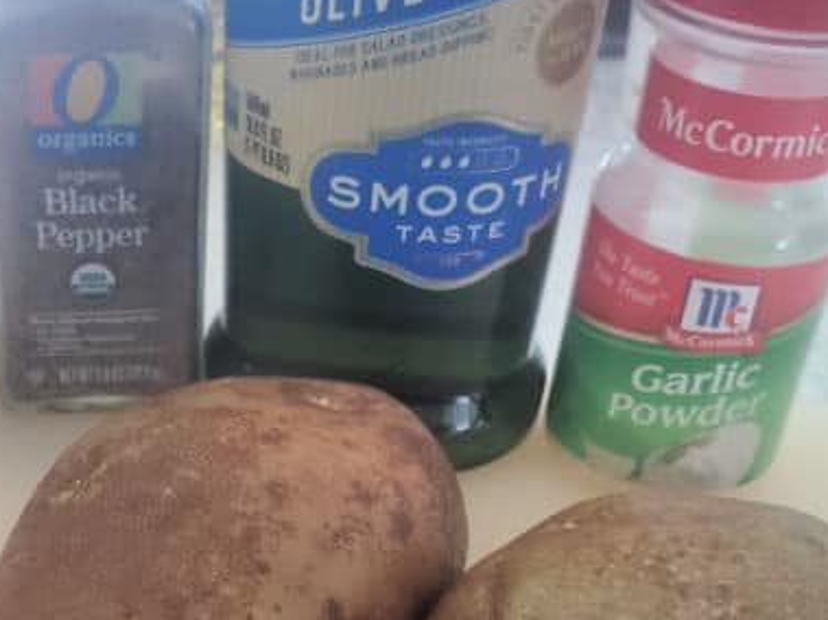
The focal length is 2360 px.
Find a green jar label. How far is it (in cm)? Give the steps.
Position in the image: (680, 361)
Edge pixels: (549, 409), (818, 313)
Apparent span = √((818 − 549)² + (409 − 313)²) = 286 px
Actual span ≈ 5.7 cm
Distance = focal length × actual span ÷ apparent span = 2360 × 5.7 ÷ 286 = 47.0 cm
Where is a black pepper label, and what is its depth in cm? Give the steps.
Position in the image: (97, 210)
Edge pixels: (92, 49), (97, 394)
Apparent span = √((97 − 92)² + (394 − 49)²) = 345 px
Actual span ≈ 6.9 cm
Distance = focal length × actual span ÷ apparent span = 2360 × 6.9 ÷ 345 = 47.2 cm
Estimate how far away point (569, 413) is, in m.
0.492
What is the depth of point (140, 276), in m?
0.483
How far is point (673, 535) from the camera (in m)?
0.396
